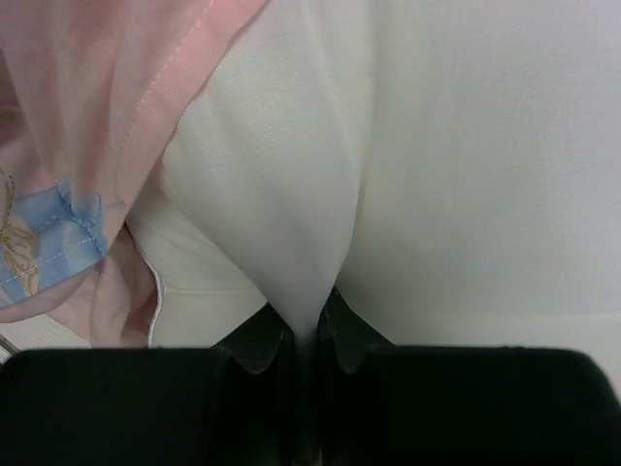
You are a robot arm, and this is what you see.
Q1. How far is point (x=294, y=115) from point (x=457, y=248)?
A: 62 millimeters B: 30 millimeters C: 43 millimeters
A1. A: 62 millimeters

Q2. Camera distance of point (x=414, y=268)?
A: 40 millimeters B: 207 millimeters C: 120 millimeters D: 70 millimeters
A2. C: 120 millimeters

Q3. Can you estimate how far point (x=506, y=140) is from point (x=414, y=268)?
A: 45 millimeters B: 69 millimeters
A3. A: 45 millimeters

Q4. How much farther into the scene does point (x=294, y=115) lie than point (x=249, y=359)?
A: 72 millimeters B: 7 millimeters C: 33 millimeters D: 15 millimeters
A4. C: 33 millimeters

